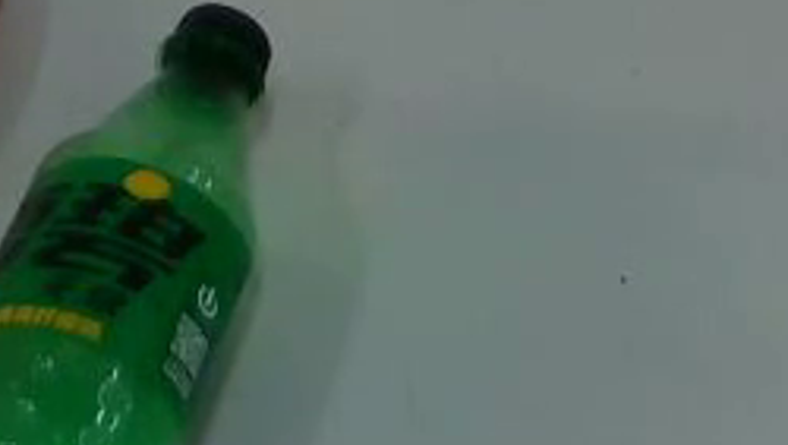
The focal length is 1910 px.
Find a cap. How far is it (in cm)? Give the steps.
Location: (215, 42)
Edges: (178, 26), (266, 67)
Apparent size = √((266 - 178)² + (67 - 26)²) = 97 px
Actual size ≈ 2.8 cm
Distance = focal length · actual size / apparent size = 1910 · 2.8 / 97 = 55.1 cm
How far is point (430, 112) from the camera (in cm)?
57.9
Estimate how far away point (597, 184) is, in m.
0.555
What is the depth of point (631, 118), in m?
0.573
